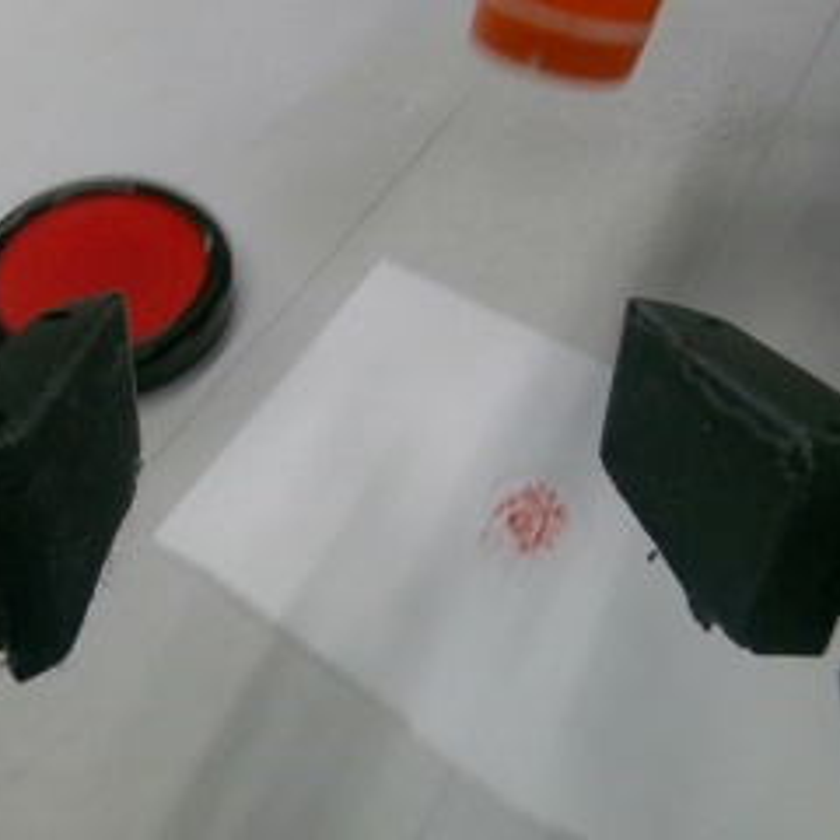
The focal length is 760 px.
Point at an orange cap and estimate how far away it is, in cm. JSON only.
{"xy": [575, 40], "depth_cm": 10.6}
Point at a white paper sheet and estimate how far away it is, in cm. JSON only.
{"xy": [407, 516], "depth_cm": 17.1}
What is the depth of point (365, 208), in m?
0.22
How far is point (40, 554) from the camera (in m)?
0.08
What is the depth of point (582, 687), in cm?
15.1
